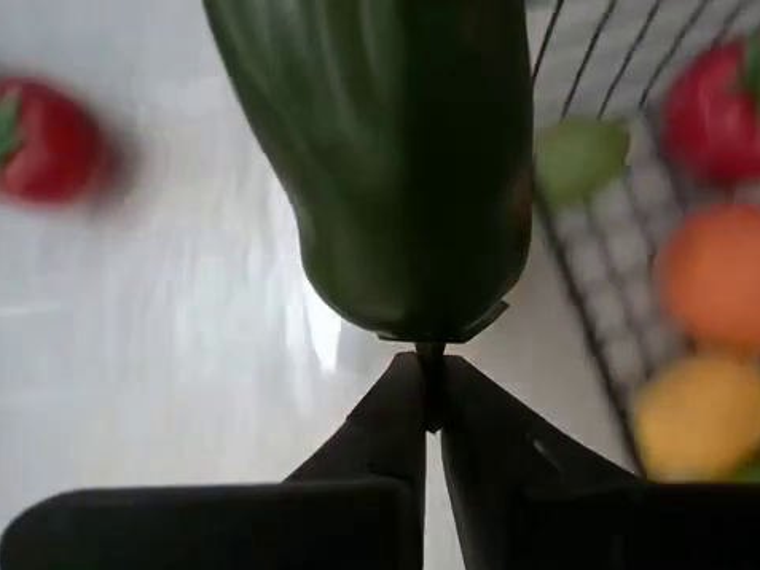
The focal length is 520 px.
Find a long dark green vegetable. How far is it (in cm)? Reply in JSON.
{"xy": [384, 85], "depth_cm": 7.7}
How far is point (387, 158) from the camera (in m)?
0.082
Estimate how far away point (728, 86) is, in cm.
23.6
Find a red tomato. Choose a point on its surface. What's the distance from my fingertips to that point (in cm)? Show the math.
Where the fingertips would meet: at (431, 382), depth ≈ 11.0 cm
Red tomato: at (749, 97), depth ≈ 23.3 cm
Ahead = object depth − fingertip depth = 23.3 − 11.0 = 12.3 cm
Right of the fingertips ≈ 15.7 cm
Down from the fingertips ≈ -10.8 cm
Total distance = √(ahead² + right² + down²) = √(12.3² + 15.7² + (-10.8)²) = 22.7 cm
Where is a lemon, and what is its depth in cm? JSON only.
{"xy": [703, 406], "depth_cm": 24.1}
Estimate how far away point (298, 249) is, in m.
0.302
